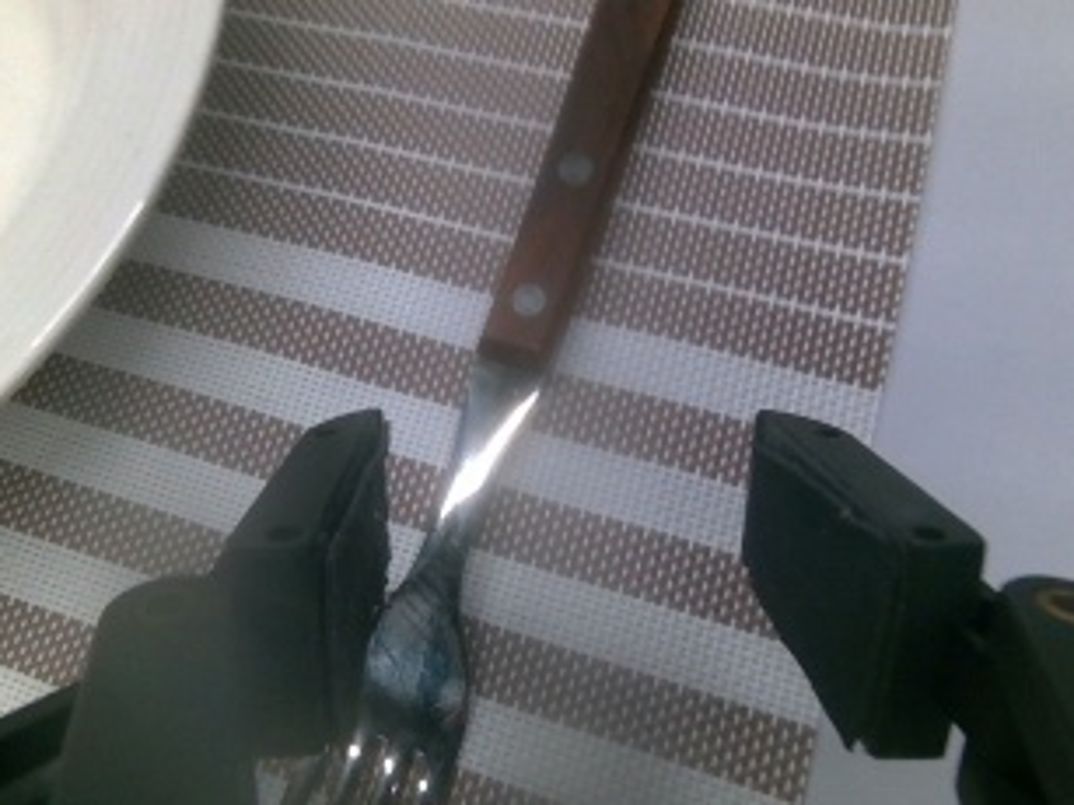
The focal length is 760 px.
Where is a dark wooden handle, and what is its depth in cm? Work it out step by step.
Pixel: (557, 232)
Endpoints: (543, 166), (609, 189)
Apparent span = sqrt((609 - 543)**2 + (189 - 166)**2) = 70 px
Physical span ~ 1.3 cm
Depth = focal length * physical span / apparent span = 760 * 1.3 / 70 = 14.1 cm
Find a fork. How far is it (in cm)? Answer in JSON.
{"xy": [414, 684], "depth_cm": 12.4}
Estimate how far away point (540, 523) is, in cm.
12.9
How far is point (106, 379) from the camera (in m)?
0.145
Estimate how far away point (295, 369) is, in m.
0.141
